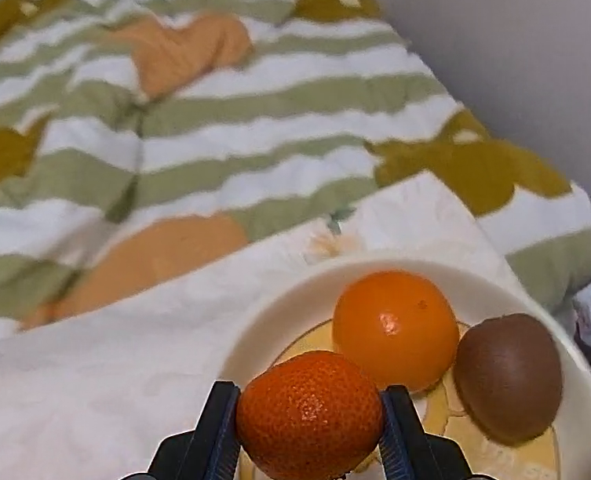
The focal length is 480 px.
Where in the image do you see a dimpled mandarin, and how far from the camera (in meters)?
[309, 426], 0.095 meters

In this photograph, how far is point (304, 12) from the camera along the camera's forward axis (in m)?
0.844

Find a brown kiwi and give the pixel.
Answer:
(505, 379)

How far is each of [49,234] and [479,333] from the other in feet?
1.268

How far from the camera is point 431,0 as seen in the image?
92.1 cm

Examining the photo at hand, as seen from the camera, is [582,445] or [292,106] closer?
[582,445]

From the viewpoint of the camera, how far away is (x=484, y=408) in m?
0.203

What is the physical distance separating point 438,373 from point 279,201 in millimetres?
315

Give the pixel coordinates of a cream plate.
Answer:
[581, 390]

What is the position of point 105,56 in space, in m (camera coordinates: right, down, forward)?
(-0.270, -0.264, 0.618)

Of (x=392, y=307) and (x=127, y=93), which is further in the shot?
(x=127, y=93)

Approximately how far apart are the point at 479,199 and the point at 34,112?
58.8cm

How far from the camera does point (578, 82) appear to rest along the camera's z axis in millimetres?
656

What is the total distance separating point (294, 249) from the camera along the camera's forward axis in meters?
0.292

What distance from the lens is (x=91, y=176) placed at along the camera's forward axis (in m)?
0.482

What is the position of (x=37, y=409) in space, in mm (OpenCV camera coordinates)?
(-128, 80, 203)

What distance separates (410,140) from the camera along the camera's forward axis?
25.15 inches

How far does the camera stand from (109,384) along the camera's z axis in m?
0.217

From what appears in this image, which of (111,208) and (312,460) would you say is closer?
(312,460)

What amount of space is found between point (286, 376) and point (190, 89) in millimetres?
649
